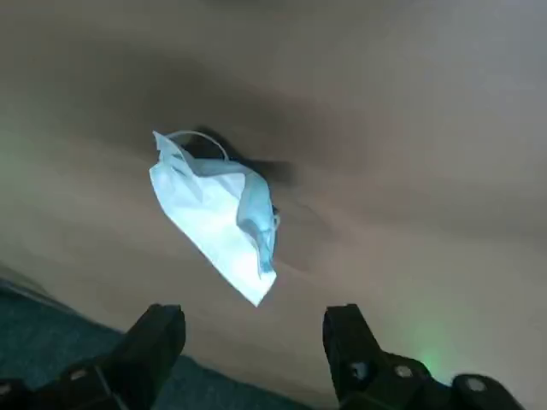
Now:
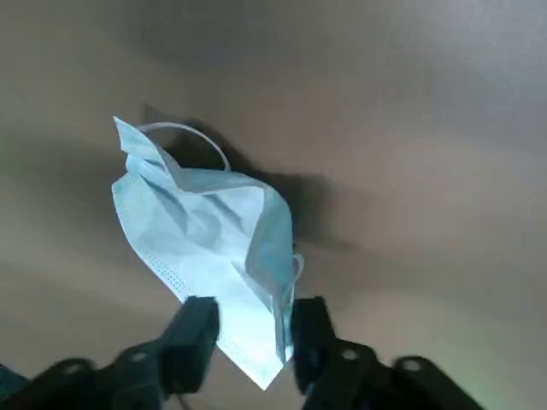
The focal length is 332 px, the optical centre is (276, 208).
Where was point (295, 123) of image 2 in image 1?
[266, 130]
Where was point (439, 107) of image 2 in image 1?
[351, 121]
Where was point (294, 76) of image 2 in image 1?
[263, 102]
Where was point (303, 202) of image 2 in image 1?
[277, 179]
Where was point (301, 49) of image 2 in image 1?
[266, 87]
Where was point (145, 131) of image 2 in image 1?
[172, 137]
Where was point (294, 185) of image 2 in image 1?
[270, 168]
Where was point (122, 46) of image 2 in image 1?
[156, 83]
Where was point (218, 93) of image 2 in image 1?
[217, 111]
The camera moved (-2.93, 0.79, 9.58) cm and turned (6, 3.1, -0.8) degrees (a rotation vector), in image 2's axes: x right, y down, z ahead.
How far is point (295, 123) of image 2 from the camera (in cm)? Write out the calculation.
Match in image 1: (266, 130)
Lens distortion: small
Corrected for the turn = (266, 130) rotated by (-6, -3.1, 0.8) degrees = (249, 166)
Disparity in x = 249 - 295 = -46 px
Pixels from centre = 249 - 276 = -27 px
Depth = (focal length · move right - pixels from centre · move ahead) / disparity = (332 · (-2.93) - (-27) · 9.58) / (-46) = (-972.76 - (-258.66)) / (-46) = -714.1 / (-46) = 15.5 cm
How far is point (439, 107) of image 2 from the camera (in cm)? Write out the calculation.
Match in image 1: (351, 121)
Lens distortion: small
Corrected for the turn = (351, 121) rotated by (-6, -3.1, 0.8) degrees = (332, 159)
Disparity in x = 332 - 439 = -107 px
Pixels from centre = 332 - 276 = 56 px
Depth = (focal length · move right - pixels from centre · move ahead) / disparity = (332 · (-2.93) - 56 · 9.58) / (-107) = (-972.76 - 536.48) / (-107) = -1509.24 / (-107) = 14.1 cm
